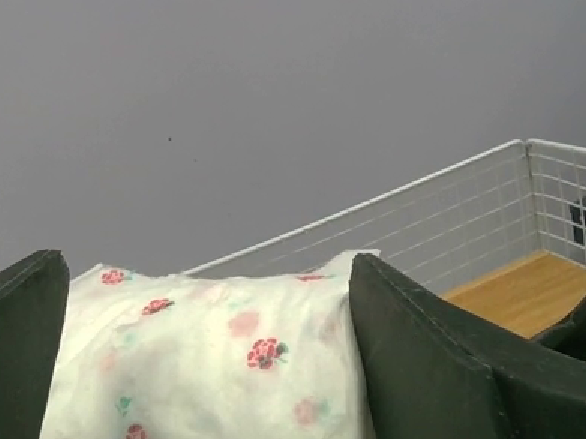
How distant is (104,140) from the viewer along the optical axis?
1.603 ft

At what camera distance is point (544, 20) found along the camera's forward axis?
0.630m

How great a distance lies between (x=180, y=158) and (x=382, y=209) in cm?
24.7

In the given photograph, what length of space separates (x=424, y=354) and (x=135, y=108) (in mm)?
440

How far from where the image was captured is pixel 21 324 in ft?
0.382

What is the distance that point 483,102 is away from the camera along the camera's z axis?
62.9 cm

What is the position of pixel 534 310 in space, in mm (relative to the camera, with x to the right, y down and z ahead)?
(124, 47, 321)

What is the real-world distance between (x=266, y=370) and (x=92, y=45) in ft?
1.343

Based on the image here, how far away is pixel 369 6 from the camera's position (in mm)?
552

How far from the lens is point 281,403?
125 millimetres

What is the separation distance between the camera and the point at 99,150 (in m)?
0.489

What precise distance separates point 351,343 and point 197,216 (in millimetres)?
422

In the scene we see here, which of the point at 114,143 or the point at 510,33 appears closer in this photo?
the point at 114,143

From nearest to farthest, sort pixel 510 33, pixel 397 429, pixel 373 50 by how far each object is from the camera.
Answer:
pixel 397 429 → pixel 373 50 → pixel 510 33

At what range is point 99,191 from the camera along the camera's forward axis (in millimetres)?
498

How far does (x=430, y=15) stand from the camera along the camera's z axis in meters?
0.580

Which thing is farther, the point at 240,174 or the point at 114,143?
the point at 240,174

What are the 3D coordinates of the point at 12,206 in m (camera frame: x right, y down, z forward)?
(-0.237, -0.011, 0.472)

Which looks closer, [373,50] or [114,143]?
[114,143]

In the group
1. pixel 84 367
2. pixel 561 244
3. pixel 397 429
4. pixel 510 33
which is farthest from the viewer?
pixel 510 33

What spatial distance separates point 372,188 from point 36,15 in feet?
1.149

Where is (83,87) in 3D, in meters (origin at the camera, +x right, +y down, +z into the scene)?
(-0.175, -0.110, 0.470)

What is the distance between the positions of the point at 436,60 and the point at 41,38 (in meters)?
0.375
